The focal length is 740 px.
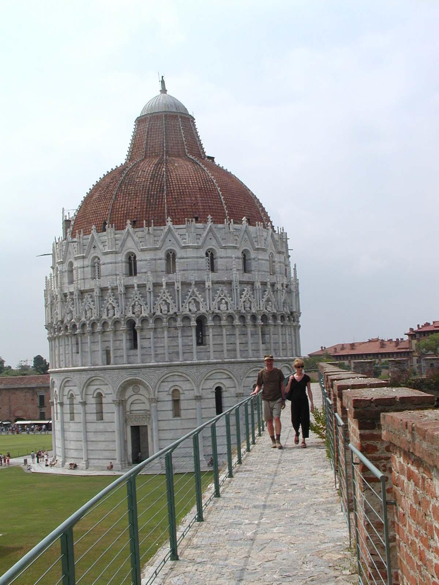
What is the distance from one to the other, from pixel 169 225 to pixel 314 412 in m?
29.5

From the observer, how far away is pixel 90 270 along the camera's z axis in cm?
4781

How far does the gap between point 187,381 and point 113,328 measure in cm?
566

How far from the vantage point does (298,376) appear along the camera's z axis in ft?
46.9

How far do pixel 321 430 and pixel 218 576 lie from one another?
31.7 feet

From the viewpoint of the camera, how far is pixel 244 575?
23.8 ft

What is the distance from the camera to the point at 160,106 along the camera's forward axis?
5344cm

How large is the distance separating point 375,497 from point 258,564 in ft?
6.08

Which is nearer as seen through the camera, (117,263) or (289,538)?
(289,538)

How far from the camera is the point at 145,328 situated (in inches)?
1802

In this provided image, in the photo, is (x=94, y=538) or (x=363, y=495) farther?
(x=94, y=538)

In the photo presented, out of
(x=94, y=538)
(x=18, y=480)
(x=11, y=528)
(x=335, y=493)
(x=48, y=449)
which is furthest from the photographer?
(x=48, y=449)

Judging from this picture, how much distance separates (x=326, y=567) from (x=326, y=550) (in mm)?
557

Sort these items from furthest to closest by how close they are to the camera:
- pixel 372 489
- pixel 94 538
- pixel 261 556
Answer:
pixel 94 538
pixel 261 556
pixel 372 489

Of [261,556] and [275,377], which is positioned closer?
[261,556]

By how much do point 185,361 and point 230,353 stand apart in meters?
2.97

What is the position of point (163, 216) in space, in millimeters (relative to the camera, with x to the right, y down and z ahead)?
(-3545, -4769, 47000)

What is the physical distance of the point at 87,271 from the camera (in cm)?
4781

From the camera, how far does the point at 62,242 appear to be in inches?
1988

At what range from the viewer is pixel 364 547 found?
6.43 meters

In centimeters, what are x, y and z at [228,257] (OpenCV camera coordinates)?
(59, -221, 4719)

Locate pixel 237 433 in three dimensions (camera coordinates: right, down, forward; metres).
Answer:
(0.35, 2.74, 14.41)

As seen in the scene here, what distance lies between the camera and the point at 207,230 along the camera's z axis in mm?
46562
